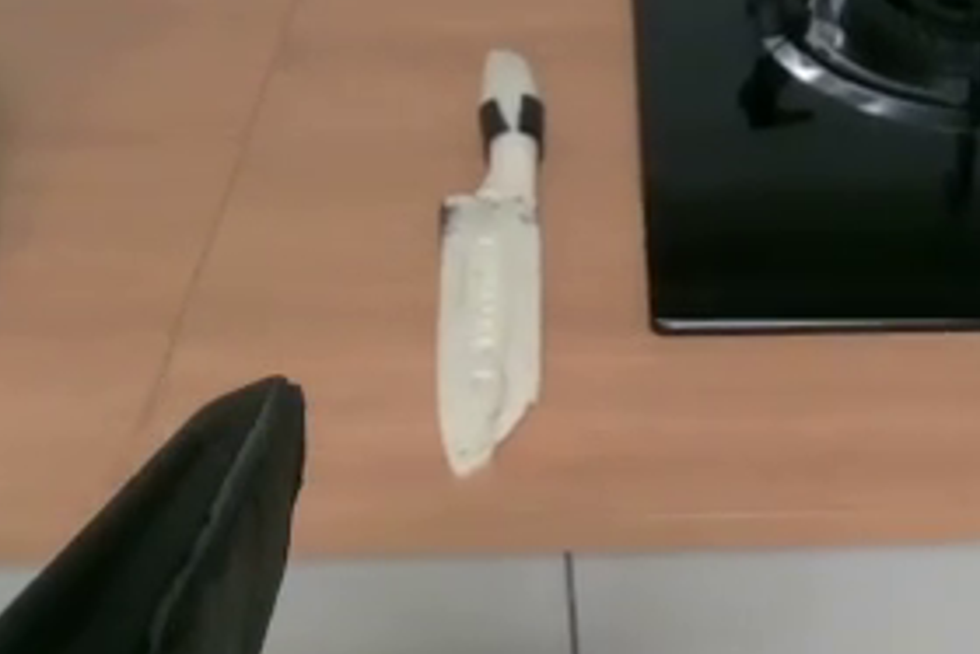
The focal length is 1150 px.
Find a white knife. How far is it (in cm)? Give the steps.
Pixel: (491, 222)
Edges: (443, 261), (541, 263)
Size in pixels = √((541 - 443)² + (263 - 261)²) = 98 px
Actual size ≈ 4.2 cm
Depth = focal length · actual size / size in pixels = 1150 · 4.2 / 98 = 49.3 cm
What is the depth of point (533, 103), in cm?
54.9
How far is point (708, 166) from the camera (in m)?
0.553
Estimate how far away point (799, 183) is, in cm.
54.6
